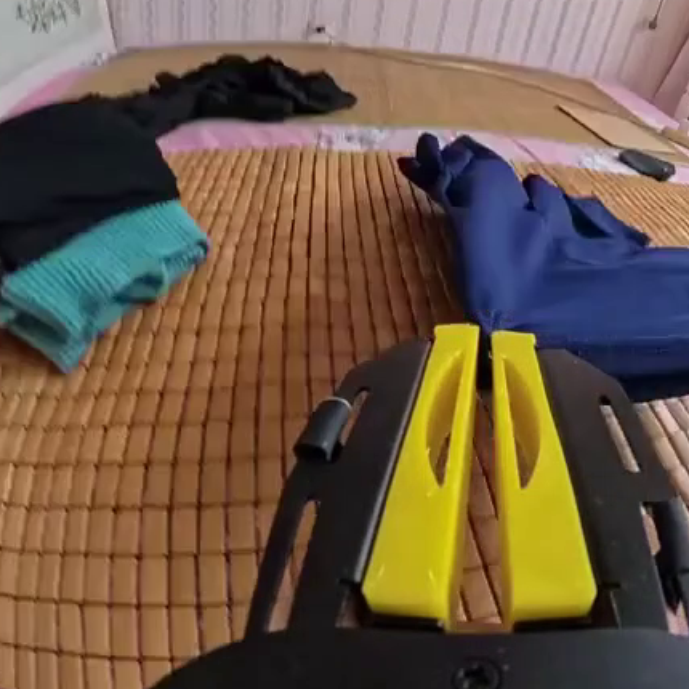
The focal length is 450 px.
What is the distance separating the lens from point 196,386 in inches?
17.68

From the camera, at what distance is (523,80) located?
1.40m

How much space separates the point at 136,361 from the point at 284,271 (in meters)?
0.20

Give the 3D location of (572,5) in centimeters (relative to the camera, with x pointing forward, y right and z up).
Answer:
(142.9, 86.8, 148.8)

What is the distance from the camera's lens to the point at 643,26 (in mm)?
1455

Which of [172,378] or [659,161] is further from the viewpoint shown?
[659,161]

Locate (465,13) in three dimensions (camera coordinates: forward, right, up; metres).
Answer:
(1.495, 0.395, 1.348)

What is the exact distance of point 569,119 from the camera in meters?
1.13

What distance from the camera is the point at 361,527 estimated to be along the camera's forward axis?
7.4cm

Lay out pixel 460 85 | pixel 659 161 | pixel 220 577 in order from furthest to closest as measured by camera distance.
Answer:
pixel 460 85, pixel 659 161, pixel 220 577

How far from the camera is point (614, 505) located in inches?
2.55

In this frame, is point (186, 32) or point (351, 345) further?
point (186, 32)

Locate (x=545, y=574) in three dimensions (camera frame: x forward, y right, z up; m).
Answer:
(0.060, 0.029, -0.036)

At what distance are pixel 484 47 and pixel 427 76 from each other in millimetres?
567

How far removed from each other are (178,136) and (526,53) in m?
1.57

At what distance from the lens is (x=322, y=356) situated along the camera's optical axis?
47.6cm

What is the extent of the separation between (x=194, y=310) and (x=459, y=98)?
104.9 centimetres

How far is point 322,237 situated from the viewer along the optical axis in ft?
2.04

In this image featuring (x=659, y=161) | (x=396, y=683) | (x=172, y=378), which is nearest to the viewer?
(x=396, y=683)

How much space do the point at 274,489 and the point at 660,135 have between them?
1.61 metres

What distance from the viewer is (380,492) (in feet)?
0.26

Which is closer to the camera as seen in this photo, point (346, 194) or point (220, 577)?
point (220, 577)

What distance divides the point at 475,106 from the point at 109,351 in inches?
43.39
